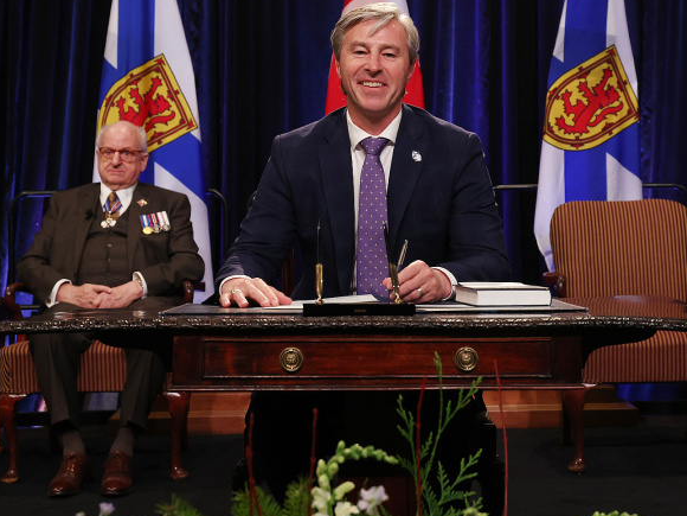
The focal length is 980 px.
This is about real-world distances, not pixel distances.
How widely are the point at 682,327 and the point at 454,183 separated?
81 centimetres

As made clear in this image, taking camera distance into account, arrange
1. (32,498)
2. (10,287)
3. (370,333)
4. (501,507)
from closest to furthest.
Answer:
(370,333)
(501,507)
(32,498)
(10,287)

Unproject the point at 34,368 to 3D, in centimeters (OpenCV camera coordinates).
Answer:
(-110, 39, 351)

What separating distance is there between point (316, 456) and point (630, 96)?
2924mm

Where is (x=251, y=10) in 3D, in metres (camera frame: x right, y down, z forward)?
(-0.46, -1.24, 4.86)

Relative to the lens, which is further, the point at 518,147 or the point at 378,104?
the point at 518,147

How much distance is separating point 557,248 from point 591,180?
525 mm

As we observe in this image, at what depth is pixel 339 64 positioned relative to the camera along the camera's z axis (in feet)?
7.78

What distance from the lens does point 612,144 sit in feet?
14.6

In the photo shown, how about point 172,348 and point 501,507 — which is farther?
point 501,507

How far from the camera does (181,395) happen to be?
3.64 meters

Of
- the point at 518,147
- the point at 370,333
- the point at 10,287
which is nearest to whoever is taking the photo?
the point at 370,333

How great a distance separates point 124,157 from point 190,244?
429 millimetres

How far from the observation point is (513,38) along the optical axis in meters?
4.88

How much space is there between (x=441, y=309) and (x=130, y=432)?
6.78 ft

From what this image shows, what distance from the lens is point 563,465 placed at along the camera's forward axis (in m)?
3.71

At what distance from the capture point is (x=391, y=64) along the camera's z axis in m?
2.28

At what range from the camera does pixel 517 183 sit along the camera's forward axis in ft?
16.3

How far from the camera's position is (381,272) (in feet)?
7.37

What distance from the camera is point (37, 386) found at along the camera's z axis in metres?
3.51

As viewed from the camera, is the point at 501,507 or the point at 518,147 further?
the point at 518,147

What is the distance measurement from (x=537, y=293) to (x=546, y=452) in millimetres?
2309

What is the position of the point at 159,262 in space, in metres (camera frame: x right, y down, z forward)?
(-0.72, 0.02, 3.83)
